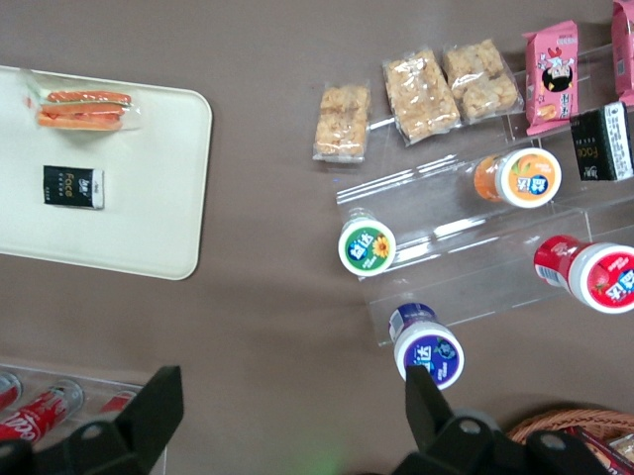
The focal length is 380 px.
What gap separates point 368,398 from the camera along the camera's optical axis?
562 mm

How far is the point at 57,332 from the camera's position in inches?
22.75

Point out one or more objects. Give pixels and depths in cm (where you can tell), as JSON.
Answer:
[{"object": "clear plastic shelf", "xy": [475, 258]}, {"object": "green gum", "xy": [367, 246], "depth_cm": 36.4}]

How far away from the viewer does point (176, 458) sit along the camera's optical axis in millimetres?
592

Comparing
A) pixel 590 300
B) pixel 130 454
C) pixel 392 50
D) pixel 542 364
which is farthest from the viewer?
pixel 542 364

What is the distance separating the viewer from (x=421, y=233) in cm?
52.8

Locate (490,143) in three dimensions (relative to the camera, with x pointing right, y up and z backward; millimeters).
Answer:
(226, 126, -506)

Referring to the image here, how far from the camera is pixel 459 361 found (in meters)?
0.304

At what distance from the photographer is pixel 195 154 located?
532 millimetres

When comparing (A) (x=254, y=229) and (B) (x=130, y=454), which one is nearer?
(B) (x=130, y=454)

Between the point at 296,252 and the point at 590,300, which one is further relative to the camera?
the point at 296,252

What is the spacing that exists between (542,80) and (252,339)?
0.502m

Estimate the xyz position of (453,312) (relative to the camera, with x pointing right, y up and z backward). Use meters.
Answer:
(0.187, -0.105, -0.540)

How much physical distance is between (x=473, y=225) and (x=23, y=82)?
0.661 m

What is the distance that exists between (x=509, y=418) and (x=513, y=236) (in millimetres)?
269

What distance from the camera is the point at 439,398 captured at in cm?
11.0

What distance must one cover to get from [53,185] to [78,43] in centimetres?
20.2

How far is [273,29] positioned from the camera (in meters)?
0.508
